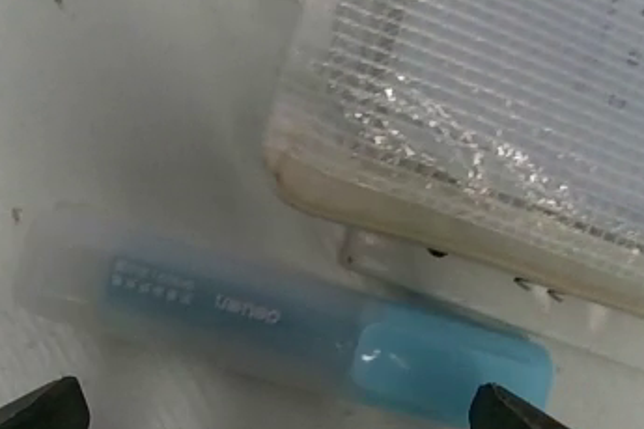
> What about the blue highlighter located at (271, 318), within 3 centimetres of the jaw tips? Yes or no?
Yes.
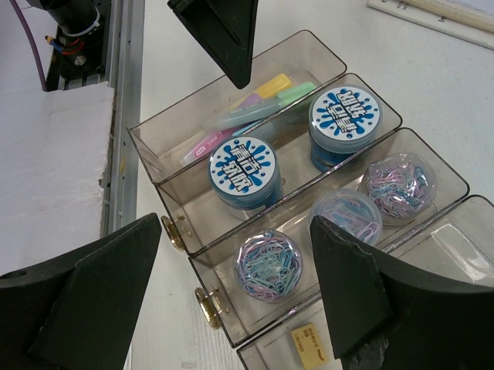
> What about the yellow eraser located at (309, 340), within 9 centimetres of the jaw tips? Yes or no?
No.
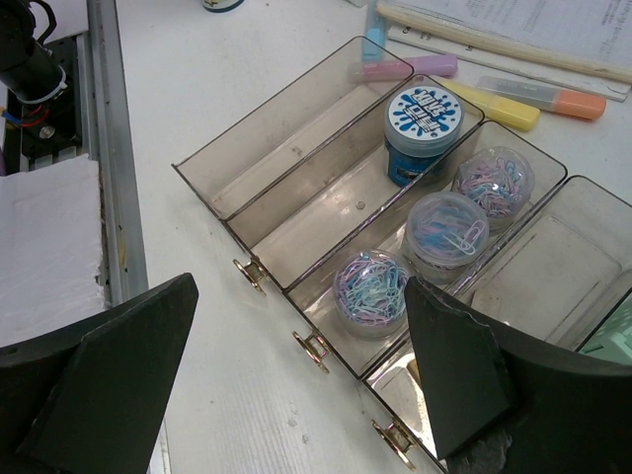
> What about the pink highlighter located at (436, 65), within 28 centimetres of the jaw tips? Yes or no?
No.
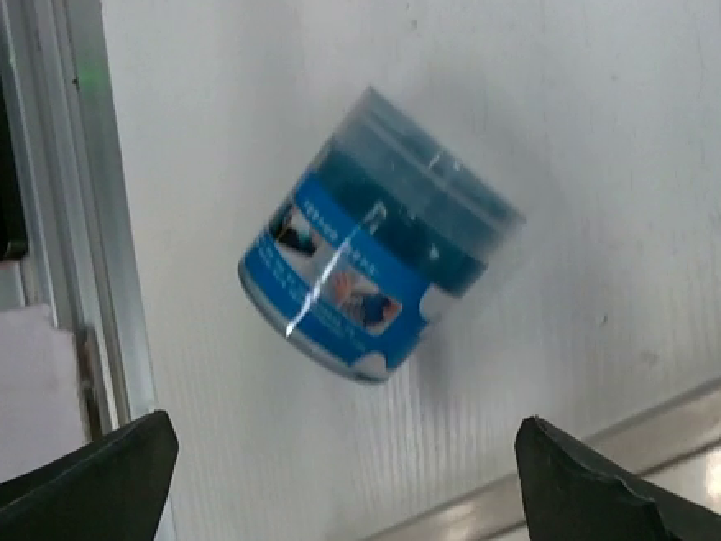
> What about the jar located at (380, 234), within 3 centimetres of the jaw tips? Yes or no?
No.
